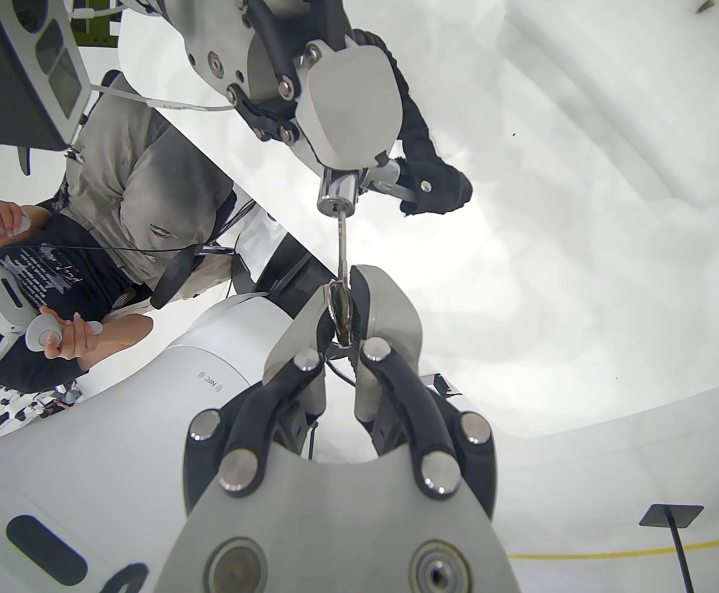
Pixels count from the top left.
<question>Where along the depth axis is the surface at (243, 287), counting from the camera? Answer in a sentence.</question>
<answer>I'd say 986 mm.</answer>
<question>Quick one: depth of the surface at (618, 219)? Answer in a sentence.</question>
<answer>The depth is 272 mm.</answer>
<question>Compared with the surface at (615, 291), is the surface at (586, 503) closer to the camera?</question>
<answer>No.</answer>
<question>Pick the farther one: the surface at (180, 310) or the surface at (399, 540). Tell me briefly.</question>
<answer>the surface at (180, 310)</answer>
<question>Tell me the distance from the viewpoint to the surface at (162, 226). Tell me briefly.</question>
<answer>Looks like 640 mm.</answer>
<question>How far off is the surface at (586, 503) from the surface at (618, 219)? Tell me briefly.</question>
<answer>approx 2193 mm</answer>
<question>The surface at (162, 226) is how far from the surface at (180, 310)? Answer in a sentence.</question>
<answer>It's about 1508 mm.</answer>
